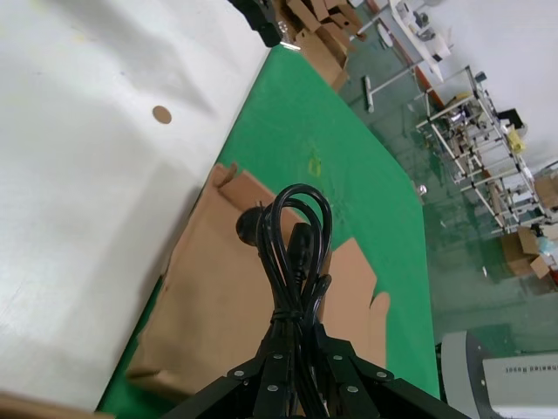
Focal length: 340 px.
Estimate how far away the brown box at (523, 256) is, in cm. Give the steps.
Physical size ≈ 59.5 cm
Endpoints: (514, 233), (531, 273)
Size in pixels = √((531 - 514)² + (273 - 233)²) = 43 px
Distance = focal length · physical size / size in pixels = 340 · 59.5 / 43 = 470.5 cm
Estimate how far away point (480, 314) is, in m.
3.317
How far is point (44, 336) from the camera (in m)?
0.269
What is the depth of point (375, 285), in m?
0.641
